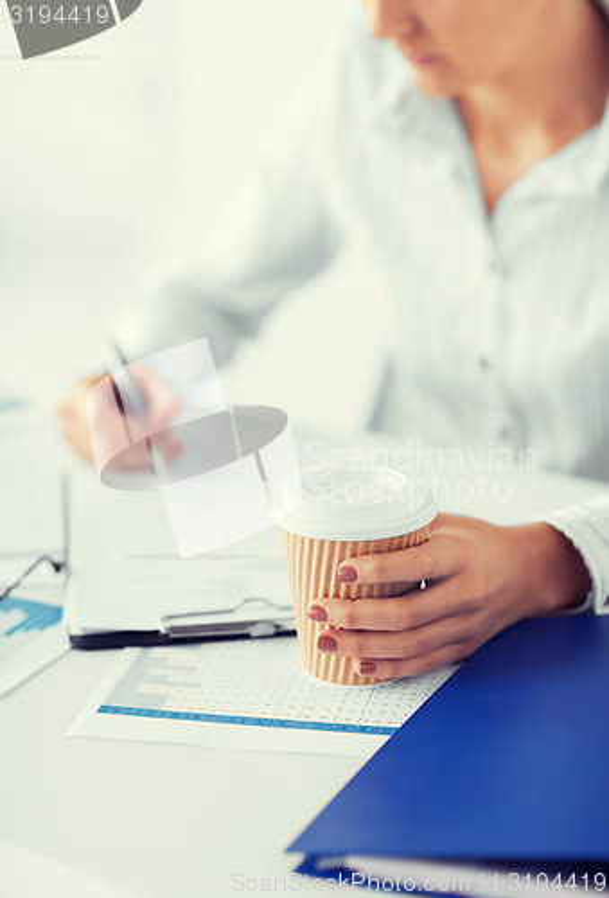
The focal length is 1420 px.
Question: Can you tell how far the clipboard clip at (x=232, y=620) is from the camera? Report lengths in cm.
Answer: Looks like 85.8 centimeters.

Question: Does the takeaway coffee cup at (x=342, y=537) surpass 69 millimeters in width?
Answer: Yes

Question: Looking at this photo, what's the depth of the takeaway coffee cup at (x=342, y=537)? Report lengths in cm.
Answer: Maybe 76.9 centimeters.

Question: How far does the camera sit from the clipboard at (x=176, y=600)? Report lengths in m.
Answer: Roughly 0.880 meters from the viewpoint.

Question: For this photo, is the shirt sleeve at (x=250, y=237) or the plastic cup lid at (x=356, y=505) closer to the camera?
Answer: The plastic cup lid is closest.

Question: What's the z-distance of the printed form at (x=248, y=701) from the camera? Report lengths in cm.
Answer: 79.4 centimeters from the camera.

